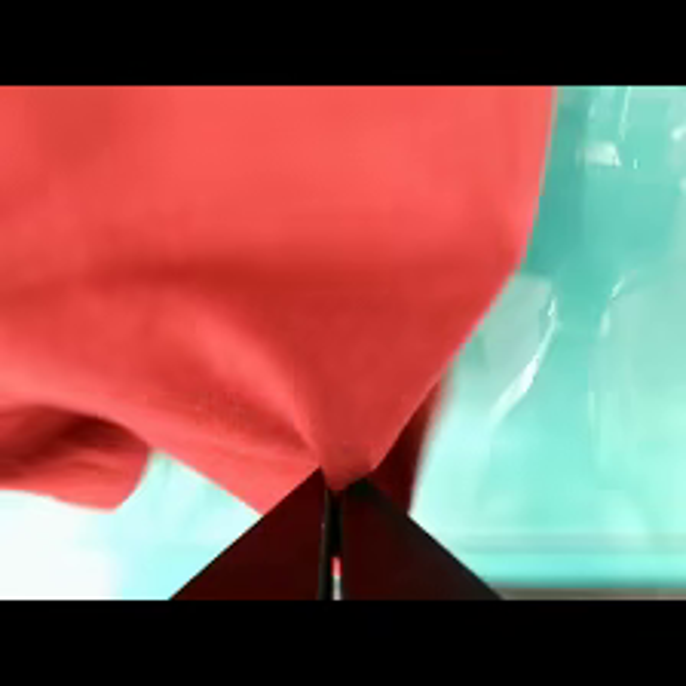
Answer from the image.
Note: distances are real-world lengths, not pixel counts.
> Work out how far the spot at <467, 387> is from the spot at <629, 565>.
10.0 cm
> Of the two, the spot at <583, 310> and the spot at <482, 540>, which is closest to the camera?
The spot at <583, 310>
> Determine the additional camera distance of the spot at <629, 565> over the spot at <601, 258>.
5.3 cm
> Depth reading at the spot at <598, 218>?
21.8 cm
